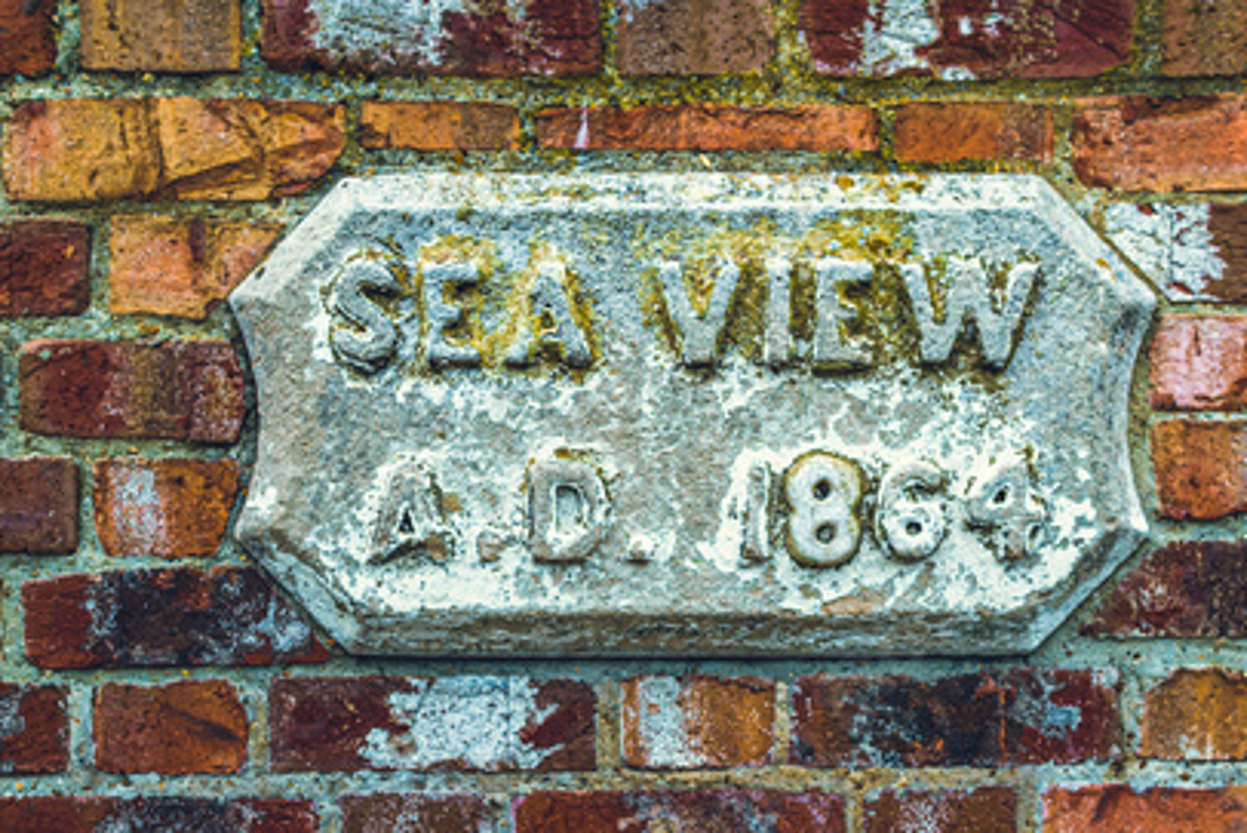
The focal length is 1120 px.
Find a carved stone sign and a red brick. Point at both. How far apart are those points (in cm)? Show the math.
Carved stone sign: pixel (689, 416), depth: about 72.7 cm
Red brick: pixel (167, 149), depth: about 74.6 cm
Difference in the image plane: about 39.1 cm
Depth difference = 74.6 - 72.7 = 1.9 cm
Distance = sqrt(difference in the image plane^2 + depth difference^2) = sqrt(39.1^2 + 1.9^2) = 39.1 cm
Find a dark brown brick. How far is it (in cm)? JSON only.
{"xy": [413, 742], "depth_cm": 75.5}
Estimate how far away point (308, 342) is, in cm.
72.6
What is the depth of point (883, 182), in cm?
73.9
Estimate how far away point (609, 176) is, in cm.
73.7
